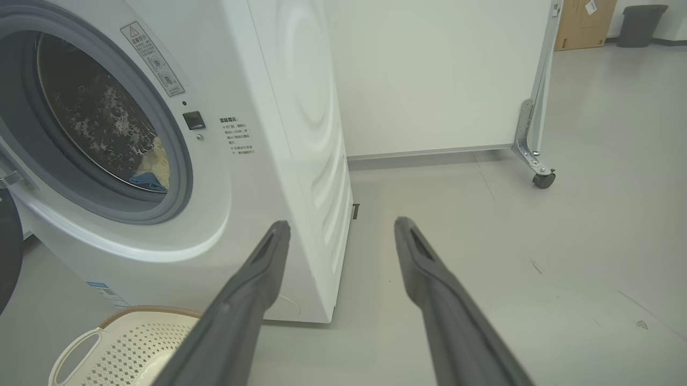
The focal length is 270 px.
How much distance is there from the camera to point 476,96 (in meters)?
0.859

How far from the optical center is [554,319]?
1.684ft

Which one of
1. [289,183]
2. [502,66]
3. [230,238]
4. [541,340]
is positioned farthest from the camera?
[502,66]

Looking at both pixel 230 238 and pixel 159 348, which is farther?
pixel 159 348

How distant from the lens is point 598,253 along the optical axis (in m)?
0.612

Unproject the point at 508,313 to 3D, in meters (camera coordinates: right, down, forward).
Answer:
(0.338, 0.245, 0.539)

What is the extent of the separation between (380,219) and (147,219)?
0.589 metres

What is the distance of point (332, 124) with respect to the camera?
2.034 ft

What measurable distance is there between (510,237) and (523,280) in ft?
0.449

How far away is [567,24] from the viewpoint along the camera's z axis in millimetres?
2057

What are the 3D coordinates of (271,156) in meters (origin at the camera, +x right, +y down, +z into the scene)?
(-0.087, -0.046, 0.323)

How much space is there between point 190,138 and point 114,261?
387 mm

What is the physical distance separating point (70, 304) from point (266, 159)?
0.896 m

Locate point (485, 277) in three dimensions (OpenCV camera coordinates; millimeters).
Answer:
(329, 194, 616)

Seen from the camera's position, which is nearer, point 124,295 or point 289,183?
point 289,183

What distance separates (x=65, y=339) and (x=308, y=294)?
2.292 feet

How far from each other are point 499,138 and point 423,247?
3.321 feet

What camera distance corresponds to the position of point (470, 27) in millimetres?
748

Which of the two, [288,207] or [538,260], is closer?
[288,207]

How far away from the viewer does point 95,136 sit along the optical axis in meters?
0.525

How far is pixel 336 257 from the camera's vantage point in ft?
2.046

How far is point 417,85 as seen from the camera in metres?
0.849

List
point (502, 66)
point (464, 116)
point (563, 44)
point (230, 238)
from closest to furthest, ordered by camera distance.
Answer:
point (230, 238), point (502, 66), point (464, 116), point (563, 44)
